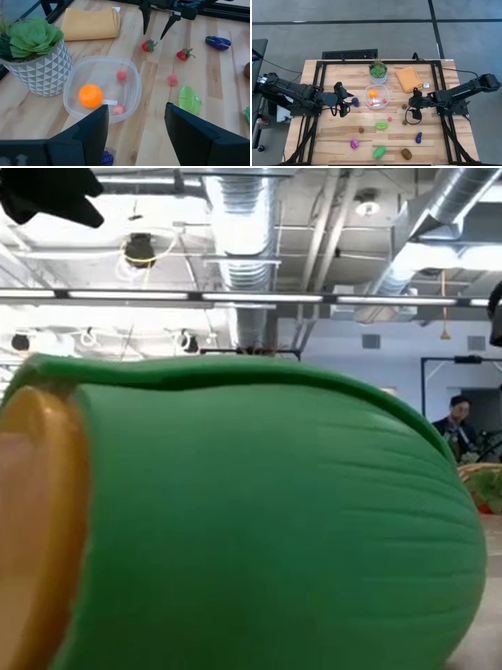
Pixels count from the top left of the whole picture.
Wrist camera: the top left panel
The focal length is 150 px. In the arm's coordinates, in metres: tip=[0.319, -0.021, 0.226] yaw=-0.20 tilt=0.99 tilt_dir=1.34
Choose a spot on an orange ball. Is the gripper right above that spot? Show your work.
Orange ball: at (89, 96)
Spot straight below the gripper: (122, 164)
Error right in the image ≈ -0.072 m
Error up in the image ≈ 0.124 m
Image right, in the arm's axes = (cos(yaw), sin(yaw)) = (cos(-0.20), sin(-0.20)) = (0.980, -0.199)
Image up, in the arm's axes = (-sin(yaw), cos(yaw)) = (0.199, 0.980)
Move = error right × image right + error up × image up = -0.072 × (0.980, -0.199) + 0.124 × (0.199, 0.980) = (-0.046, 0.136) m
New position = tip + move = (0.319, -0.021) + (-0.046, 0.136) = (0.273, 0.115) m
Distance to move = √((-0.046)² + 0.136²) = 0.144 m
Lined up (within 0.02 m)? 0.144 ≥ 0.02, so no
